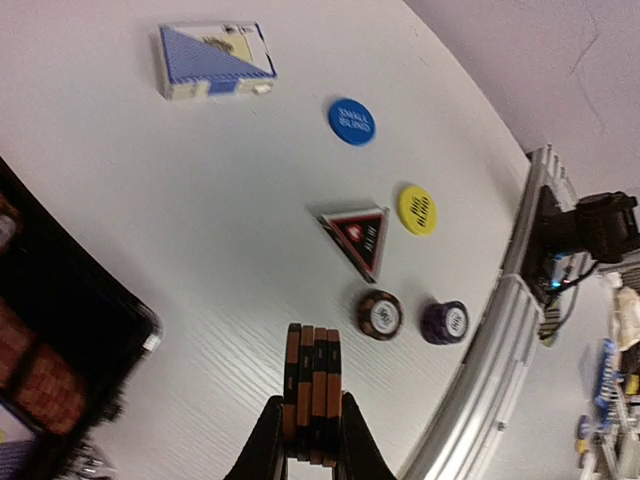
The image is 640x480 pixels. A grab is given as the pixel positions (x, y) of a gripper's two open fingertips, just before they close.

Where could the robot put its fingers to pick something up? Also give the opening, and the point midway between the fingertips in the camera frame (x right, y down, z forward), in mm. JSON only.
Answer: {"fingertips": [[439, 292], [439, 355]], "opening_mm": 60, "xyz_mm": [123, 85, 300]}

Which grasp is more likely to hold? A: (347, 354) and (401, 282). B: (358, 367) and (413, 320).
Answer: A

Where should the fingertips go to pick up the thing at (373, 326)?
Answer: [[376, 279], [378, 352]]

